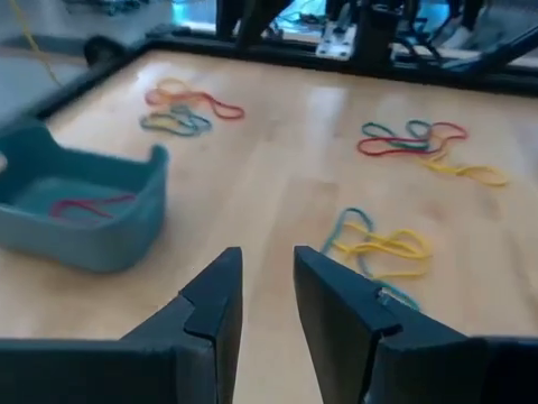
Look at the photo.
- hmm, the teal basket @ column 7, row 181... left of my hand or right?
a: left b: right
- a: left
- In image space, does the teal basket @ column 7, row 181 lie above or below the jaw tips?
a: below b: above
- b: above
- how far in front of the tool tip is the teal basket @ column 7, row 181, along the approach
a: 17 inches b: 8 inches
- b: 8 inches
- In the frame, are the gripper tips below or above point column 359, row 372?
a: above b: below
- a: above
